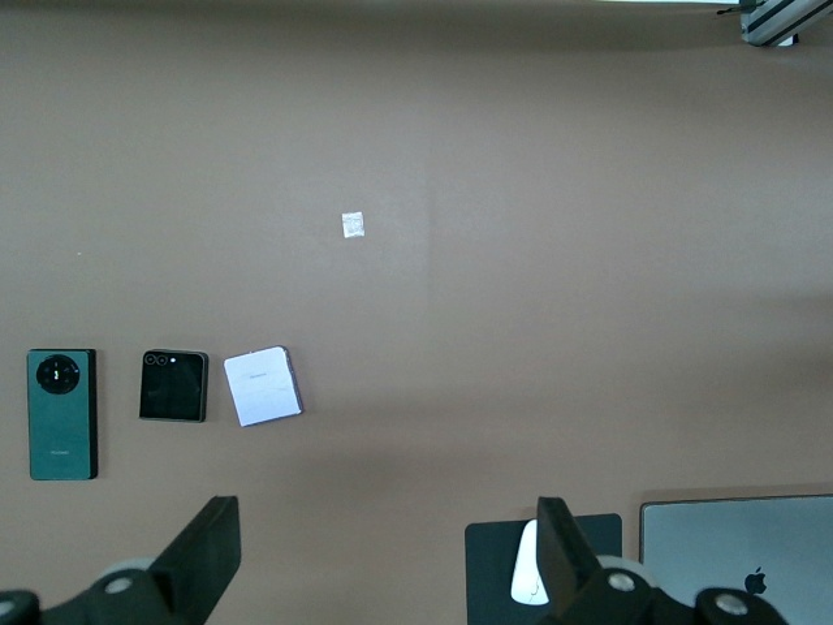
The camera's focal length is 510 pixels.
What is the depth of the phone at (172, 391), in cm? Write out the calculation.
Actual size ≈ 8.4 cm
Edges: (171, 419), (176, 350)
Size in pixels = √((176 - 171)² + (419 - 350)²) = 69 px
Depth = focal length × actual size / size in pixels = 510 × 8.4 / 69 = 62.1 cm
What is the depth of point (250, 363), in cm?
60.6
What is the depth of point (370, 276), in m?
0.620
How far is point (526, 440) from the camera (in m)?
0.649
